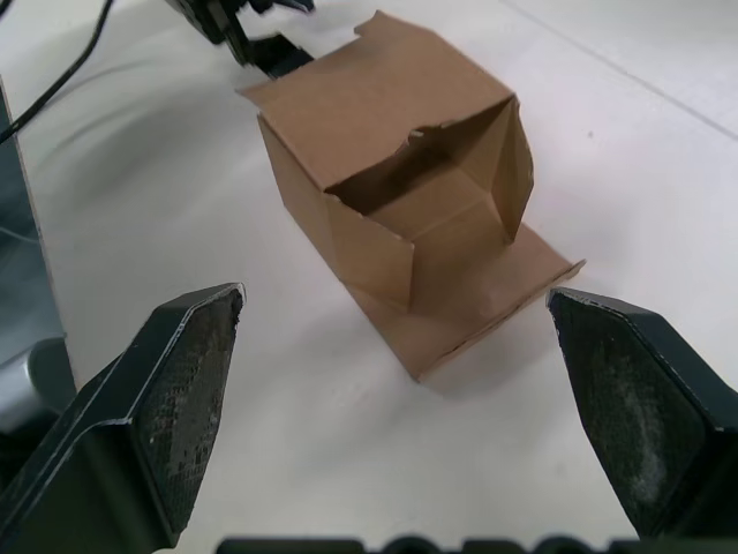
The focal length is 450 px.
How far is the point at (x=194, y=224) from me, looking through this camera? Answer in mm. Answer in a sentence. The distance between the lens and the point at (x=194, y=224) is 245 mm.
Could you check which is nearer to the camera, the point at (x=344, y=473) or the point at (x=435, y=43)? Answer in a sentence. In the comparison between the point at (x=344, y=473) and the point at (x=435, y=43), the closer to the camera is the point at (x=344, y=473).
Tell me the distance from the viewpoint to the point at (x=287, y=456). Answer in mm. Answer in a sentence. Measured from the camera, the point at (x=287, y=456) is 176 mm away.
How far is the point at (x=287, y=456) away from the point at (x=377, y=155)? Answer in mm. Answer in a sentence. The Euclidean distance from the point at (x=287, y=456) to the point at (x=377, y=155) measures 125 mm.
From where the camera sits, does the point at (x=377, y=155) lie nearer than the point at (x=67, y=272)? yes
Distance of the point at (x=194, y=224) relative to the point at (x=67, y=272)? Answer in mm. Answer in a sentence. The estimated distance from the point at (x=194, y=224) to the point at (x=67, y=272) is 69 mm.
